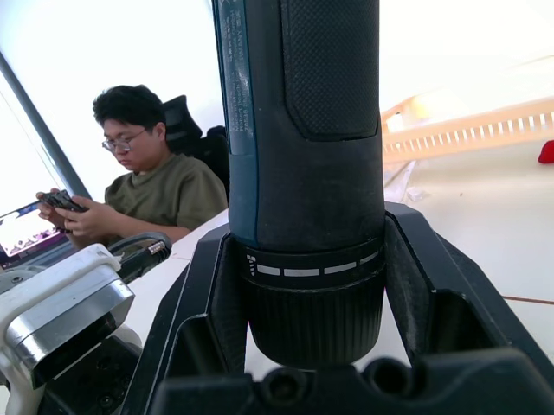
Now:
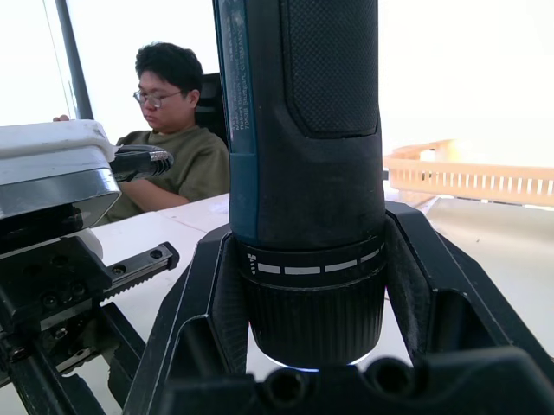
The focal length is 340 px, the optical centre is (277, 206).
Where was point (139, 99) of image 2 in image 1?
[109, 148]
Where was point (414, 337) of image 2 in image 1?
on the gripper
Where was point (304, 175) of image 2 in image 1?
moved
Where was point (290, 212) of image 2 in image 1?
moved
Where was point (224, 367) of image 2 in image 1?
on the gripper
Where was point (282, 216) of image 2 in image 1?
moved
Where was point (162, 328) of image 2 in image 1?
on the gripper
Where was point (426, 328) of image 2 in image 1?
on the gripper
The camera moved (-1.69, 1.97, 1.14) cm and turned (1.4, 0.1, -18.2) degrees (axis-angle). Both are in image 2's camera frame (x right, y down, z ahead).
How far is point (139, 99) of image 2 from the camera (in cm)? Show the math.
Match in image 1: (109, 148)
Lens distortion: small
Without the rotation = (109, 148) rotated by (-1.4, -0.1, 18.2) degrees = (134, 107)
Parallax in y = 107 − 99 = 8 px, too small to triangulate
Depth by eye ≈ 94.6 cm
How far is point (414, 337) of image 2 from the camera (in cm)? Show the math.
Match in image 1: it moves with the camera, so can't triangulate
Depth by eye ≈ 6.8 cm
